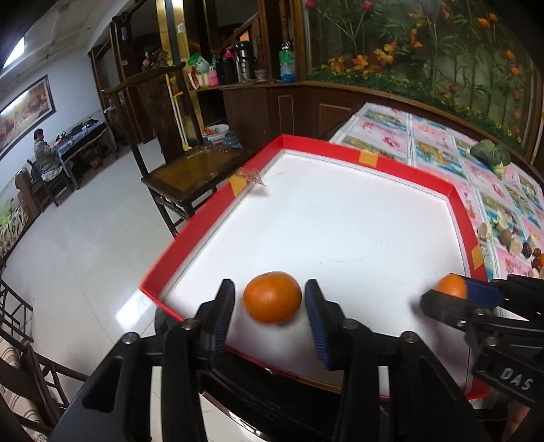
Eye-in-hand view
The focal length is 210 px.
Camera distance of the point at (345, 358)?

I'd say 6.4 centimetres.

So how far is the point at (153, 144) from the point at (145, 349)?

Just about 354.0 centimetres.

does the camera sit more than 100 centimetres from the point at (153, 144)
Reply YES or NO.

YES.

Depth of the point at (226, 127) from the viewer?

The depth is 170.9 centimetres.

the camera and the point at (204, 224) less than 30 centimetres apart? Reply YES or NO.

YES.

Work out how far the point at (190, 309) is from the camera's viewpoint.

Depth: 14.2 centimetres.

